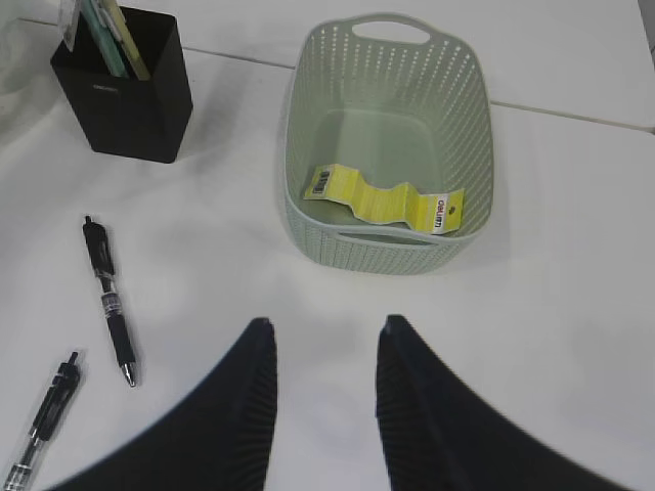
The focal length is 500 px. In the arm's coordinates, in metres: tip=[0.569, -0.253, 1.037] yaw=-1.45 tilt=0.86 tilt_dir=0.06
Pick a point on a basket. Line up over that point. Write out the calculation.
Basket: at (396, 112)
Where the gripper would land: (293, 414)
Gap right in the picture ≈ 0.099 m
Gap up in the picture ≈ 0.282 m
Picture right, in the arm's axes = (cos(yaw), sin(yaw)) = (cos(-1.45), sin(-1.45)) = (0.121, -0.993)
Picture up, in the arm's axes = (-sin(yaw), cos(yaw)) = (0.993, 0.121)
Move = gap right × picture right + gap up × picture up = 0.099 × (0.121, -0.993) + 0.282 × (0.993, 0.121) = (0.292, -0.064) m
New position = tip + move = (0.569, -0.253) + (0.292, -0.064) = (0.861, -0.317) m
Length of the move = √(0.292² + (-0.064)²) = 0.299 m
Lined up to begin with (within 0.02 m)? 0.299 ≥ 0.02, so no
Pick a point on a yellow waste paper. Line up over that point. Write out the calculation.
Yellow waste paper: at (431, 214)
Where the gripper would land: (293, 414)
Gap right in the picture ≈ 0.117 m
Gap up in the picture ≈ 0.161 m
Picture right, in the arm's axes = (cos(yaw), sin(yaw)) = (cos(-1.45), sin(-1.45)) = (0.121, -0.993)
Picture up, in the arm's axes = (-sin(yaw), cos(yaw)) = (0.993, 0.121)
Move = gap right × picture right + gap up × picture up = 0.117 × (0.121, -0.993) + 0.161 × (0.993, 0.121) = (0.174, -0.097) m
New position = tip + move = (0.569, -0.253) + (0.174, -0.097) = (0.743, -0.350) m
Length of the move = √(0.174² + (-0.097)²) = 0.199 m
Lined up to begin with (within 0.02 m)? 0.199 ≥ 0.02, so no
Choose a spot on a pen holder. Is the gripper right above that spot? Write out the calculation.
Pen holder: at (135, 118)
Where the gripper would land: (293, 414)
Gap right in the picture ≈ -0.129 m
Gap up in the picture ≈ 0.221 m
Picture right, in the arm's axes = (cos(yaw), sin(yaw)) = (cos(-1.45), sin(-1.45)) = (0.121, -0.993)
Picture up, in the arm's axes = (-sin(yaw), cos(yaw)) = (0.993, 0.121)
Move = gap right × picture right + gap up × picture up = -0.129 × (0.121, -0.993) + 0.221 × (0.993, 0.121) = (0.204, 0.155) m
New position = tip + move = (0.569, -0.253) + (0.204, 0.155) = (0.773, -0.098) m
Length of the move = √(0.204² + 0.155²) = 0.256 m
Lined up (within 0.02 m)? 0.256 ≥ 0.02, so no
